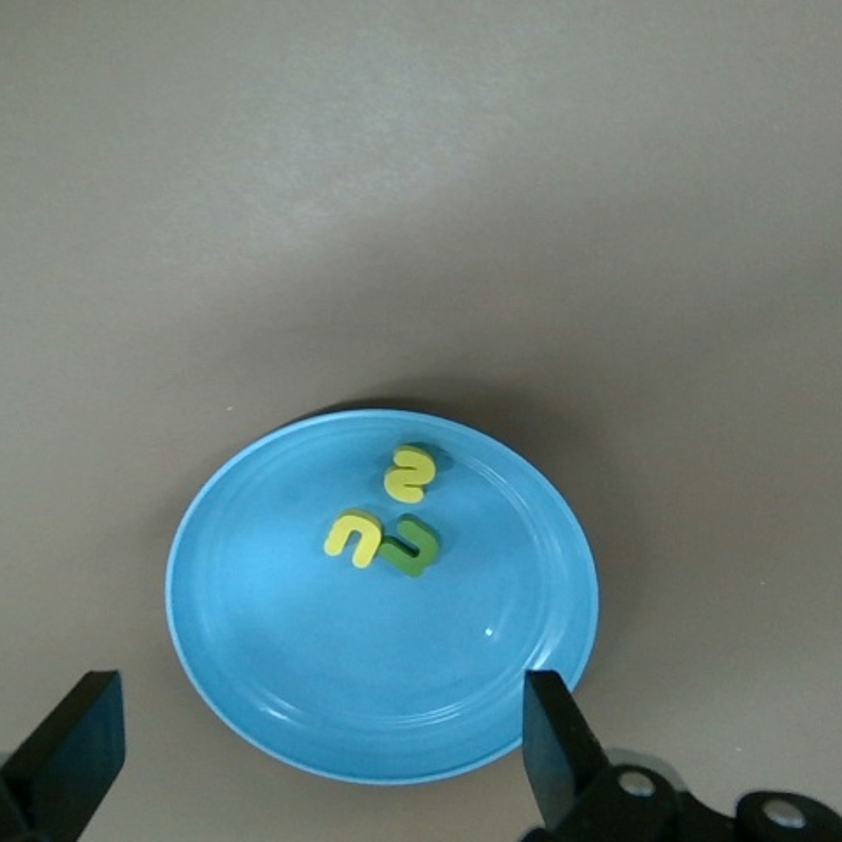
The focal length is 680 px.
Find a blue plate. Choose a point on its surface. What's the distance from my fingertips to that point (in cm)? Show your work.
Where the fingertips would meet: at (325, 685), depth ≈ 16.4 cm
Blue plate: at (372, 674), depth ≈ 34.0 cm
Ahead = object depth − fingertip depth = 34.0 − 16.4 = 17.6 cm
Right of the fingertips ≈ 1.2 cm
Down from the fingertips ≈ 6.1 cm
Distance = √(ahead² + right² + down²) = √(17.6² + 1.2² + 6.1²) = 18.7 cm
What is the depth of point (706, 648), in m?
0.333
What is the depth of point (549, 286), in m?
0.283
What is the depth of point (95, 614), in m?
0.344
